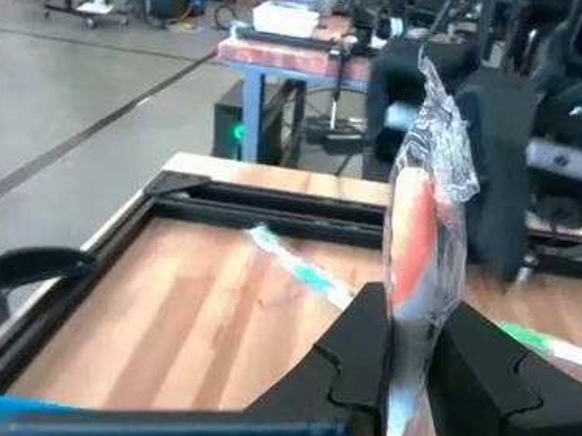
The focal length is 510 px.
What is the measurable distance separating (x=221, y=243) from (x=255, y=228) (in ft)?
0.13

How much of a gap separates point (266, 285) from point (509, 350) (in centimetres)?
43.9

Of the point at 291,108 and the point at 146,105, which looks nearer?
the point at 291,108

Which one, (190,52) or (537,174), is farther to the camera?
(190,52)

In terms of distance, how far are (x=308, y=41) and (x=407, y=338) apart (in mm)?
1658

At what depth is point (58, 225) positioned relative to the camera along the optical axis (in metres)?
2.25

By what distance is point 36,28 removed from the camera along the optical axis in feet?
17.20

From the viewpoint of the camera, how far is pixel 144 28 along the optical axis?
560.3 cm

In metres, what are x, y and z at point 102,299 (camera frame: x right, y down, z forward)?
(-0.165, 0.072, 0.471)

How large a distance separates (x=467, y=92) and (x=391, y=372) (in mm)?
124

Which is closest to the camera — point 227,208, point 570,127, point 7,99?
point 570,127

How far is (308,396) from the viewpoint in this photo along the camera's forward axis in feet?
0.20

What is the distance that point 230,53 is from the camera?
1.60m

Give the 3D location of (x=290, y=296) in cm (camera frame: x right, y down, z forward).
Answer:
(0.0, 7.5, 49.1)

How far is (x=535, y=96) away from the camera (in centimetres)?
18.1

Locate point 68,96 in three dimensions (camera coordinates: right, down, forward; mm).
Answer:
(-1510, -834, 3713)

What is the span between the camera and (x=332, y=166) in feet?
8.41

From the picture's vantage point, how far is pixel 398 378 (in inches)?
3.51

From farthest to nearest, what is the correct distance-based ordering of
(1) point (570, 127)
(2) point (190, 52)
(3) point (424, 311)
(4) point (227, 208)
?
1. (2) point (190, 52)
2. (4) point (227, 208)
3. (1) point (570, 127)
4. (3) point (424, 311)

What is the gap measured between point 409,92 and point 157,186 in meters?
0.47

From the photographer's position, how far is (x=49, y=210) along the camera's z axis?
2364mm

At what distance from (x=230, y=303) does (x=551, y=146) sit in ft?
1.13

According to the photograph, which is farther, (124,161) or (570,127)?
(124,161)
